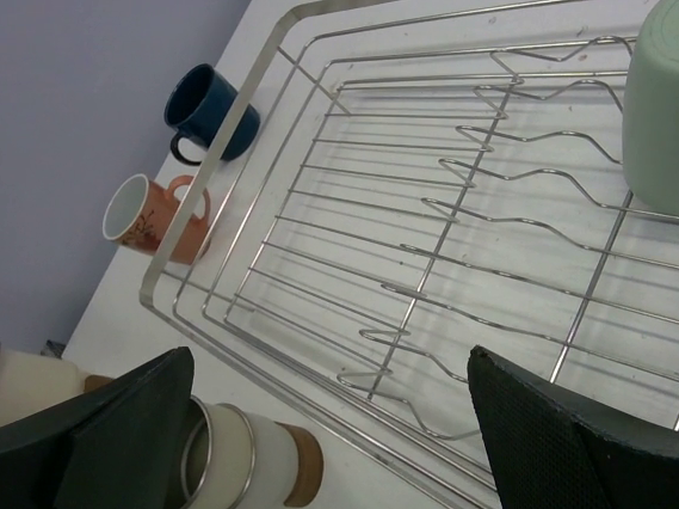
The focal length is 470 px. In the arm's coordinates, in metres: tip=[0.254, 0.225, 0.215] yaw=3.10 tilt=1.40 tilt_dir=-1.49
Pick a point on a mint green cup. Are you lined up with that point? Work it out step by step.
Mint green cup: pixel (668, 105)
Going straight down, the gripper lands at: (514, 440)
Error right in the image ≈ 0.119 m
Error up in the image ≈ 0.111 m
Image right, in the arm's axes = (cos(yaw), sin(yaw)) = (cos(3.10), sin(3.10)) = (-0.999, 0.042)
Image up, in the arm's axes = (-sin(yaw), cos(yaw)) = (-0.042, -0.999)
Move = error right × image right + error up × image up = 0.119 × (-0.999, 0.042) + 0.111 × (-0.042, -0.999) = (-0.124, -0.106) m
Target = tip + move = (0.254, 0.225) + (-0.124, -0.106) = (0.130, 0.119) m
Distance to move = √((-0.124)² + (-0.106)²) = 0.163 m
Lined up (within 0.02 m)? 0.163 ≥ 0.02, so no
